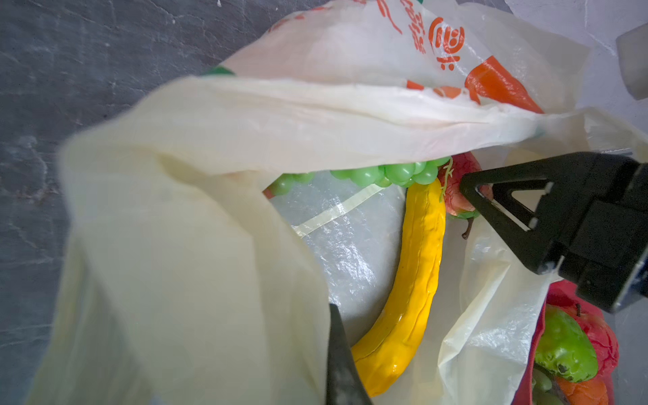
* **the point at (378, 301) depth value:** 7.5 in.
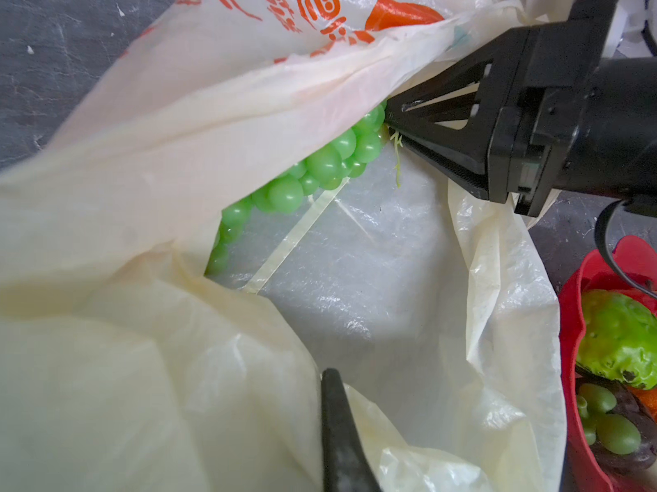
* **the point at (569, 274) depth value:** 11.7 in.
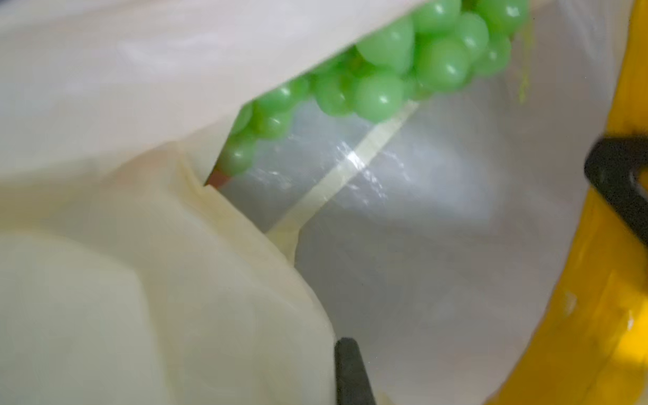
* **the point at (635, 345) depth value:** 4.5 in.
